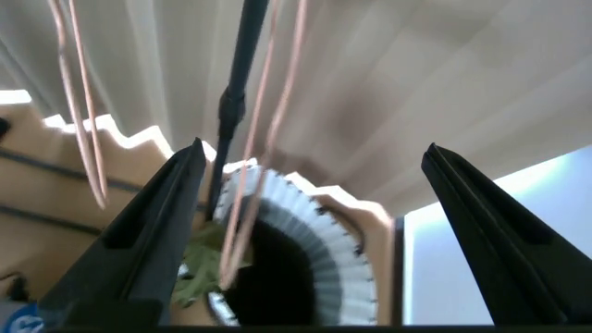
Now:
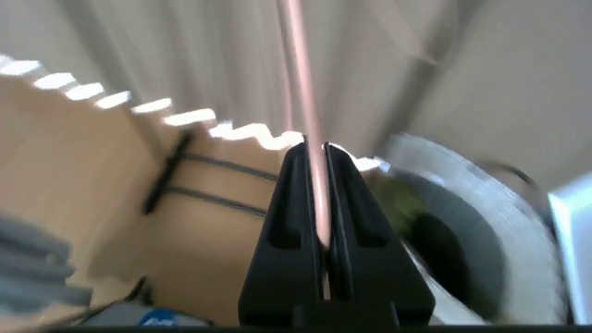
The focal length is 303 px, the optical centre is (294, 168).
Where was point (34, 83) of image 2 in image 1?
out of view
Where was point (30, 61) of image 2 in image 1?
out of view
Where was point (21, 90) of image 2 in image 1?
out of view
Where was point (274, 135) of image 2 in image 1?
[126, 134]
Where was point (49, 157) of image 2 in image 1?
out of view
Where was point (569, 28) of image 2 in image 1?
[422, 80]
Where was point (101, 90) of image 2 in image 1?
out of view
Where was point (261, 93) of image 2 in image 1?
[95, 89]
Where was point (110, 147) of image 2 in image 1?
out of view
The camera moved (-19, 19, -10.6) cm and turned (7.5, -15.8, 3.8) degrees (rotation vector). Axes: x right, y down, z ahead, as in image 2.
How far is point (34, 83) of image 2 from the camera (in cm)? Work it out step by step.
Match in image 1: out of view, so can't triangulate
Estimated depth ≈ 126.0 cm
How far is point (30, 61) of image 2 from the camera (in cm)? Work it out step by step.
Match in image 1: out of view, so can't triangulate
Estimated depth ≈ 111.8 cm
